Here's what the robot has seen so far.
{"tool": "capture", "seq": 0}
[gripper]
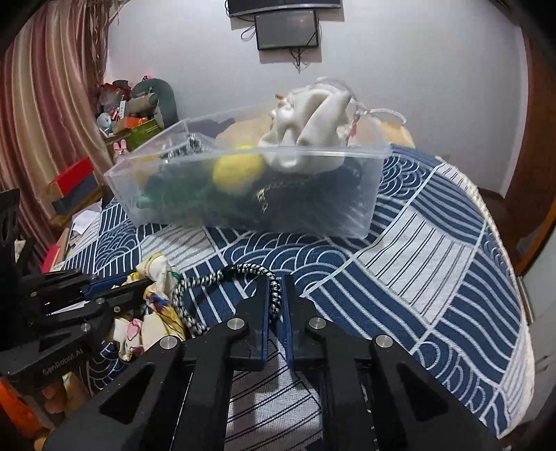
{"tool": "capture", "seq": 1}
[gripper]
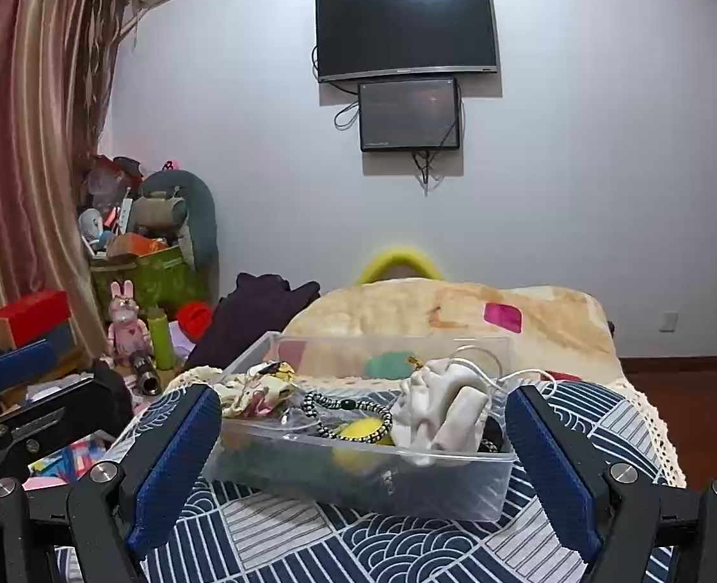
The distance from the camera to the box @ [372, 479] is 0.246 metres.
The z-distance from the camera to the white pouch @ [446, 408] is 0.244 metres.
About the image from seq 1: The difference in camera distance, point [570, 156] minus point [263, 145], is -0.329 metres.
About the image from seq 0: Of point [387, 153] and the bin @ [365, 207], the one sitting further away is the bin @ [365, 207].
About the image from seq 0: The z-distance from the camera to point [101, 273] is 0.177 metres.
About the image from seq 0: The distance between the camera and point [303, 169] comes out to 0.124 metres.
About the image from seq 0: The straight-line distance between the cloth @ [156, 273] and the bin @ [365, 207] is 0.147 metres.
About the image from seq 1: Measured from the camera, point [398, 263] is 1.668 metres away.
